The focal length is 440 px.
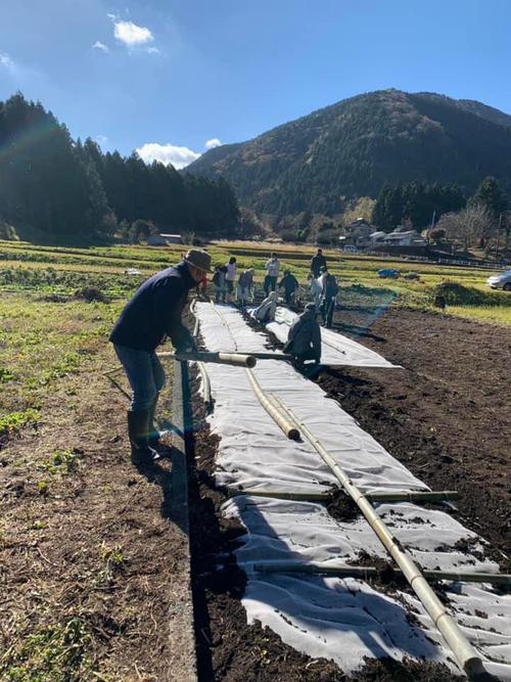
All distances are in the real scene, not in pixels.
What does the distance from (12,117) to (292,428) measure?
5986 cm

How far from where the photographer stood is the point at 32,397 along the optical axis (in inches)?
222

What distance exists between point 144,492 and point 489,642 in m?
2.63

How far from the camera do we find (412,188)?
3031 inches

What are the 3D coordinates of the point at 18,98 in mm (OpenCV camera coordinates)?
(-27774, -28433, 51594)

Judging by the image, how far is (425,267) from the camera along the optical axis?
3725 cm

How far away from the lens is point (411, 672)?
7.18 ft

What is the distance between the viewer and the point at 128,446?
15.1ft

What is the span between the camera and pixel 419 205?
76.7 meters

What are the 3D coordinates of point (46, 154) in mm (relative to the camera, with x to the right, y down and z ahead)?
(-22602, -20116, 47531)

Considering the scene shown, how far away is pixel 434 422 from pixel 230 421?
290cm

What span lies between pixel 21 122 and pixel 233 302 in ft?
162

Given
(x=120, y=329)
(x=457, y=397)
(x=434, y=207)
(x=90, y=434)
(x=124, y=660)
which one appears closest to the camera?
(x=124, y=660)

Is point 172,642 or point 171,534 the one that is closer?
point 172,642

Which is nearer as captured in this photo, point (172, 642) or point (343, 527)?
point (172, 642)

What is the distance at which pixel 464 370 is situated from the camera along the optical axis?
9055 millimetres

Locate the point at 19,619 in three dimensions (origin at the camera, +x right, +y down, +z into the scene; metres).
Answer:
(-1.31, 1.54, 2.44)

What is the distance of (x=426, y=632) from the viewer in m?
2.46

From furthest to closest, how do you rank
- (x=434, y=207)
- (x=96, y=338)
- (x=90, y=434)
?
(x=434, y=207) → (x=96, y=338) → (x=90, y=434)

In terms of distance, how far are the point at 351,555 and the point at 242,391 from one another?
3.48m

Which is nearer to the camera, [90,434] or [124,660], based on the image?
[124,660]

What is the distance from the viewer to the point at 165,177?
66375 mm

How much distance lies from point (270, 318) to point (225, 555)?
9.45 meters
